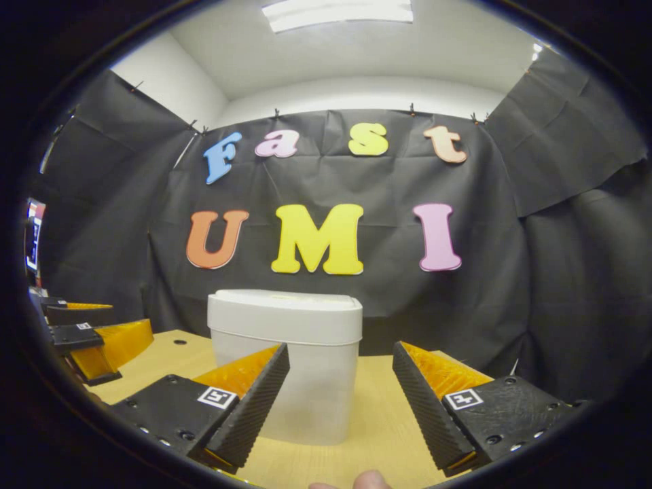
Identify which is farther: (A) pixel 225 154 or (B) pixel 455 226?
(A) pixel 225 154

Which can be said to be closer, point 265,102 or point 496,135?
point 496,135

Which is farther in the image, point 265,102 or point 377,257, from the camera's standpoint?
point 265,102

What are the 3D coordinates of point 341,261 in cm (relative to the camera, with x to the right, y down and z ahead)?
(5.8, 6.9, 79.0)

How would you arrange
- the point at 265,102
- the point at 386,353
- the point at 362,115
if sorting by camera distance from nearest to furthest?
1. the point at 386,353
2. the point at 362,115
3. the point at 265,102

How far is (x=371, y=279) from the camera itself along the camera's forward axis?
0.76 m

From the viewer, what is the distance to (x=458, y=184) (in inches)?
30.18

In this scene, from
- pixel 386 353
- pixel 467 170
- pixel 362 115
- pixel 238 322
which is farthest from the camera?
pixel 362 115

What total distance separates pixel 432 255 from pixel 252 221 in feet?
2.44

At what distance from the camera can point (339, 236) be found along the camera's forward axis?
813 mm

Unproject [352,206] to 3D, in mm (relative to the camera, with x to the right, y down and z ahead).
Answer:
(101, -169, 839)

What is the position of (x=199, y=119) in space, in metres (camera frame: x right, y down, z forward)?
(-1.024, -1.110, 1.209)

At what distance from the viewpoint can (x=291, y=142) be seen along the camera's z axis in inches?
38.43

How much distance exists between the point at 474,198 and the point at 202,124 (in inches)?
70.56

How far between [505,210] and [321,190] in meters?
0.81

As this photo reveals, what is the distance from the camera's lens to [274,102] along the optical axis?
142.5 cm

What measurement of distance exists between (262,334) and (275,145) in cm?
104.4

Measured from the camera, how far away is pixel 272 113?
44.46 inches

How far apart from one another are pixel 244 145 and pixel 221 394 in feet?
4.12

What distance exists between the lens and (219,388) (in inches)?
3.11

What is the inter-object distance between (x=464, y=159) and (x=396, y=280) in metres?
0.72

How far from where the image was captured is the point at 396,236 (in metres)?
0.78

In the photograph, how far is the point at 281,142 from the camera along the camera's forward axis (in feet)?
3.24
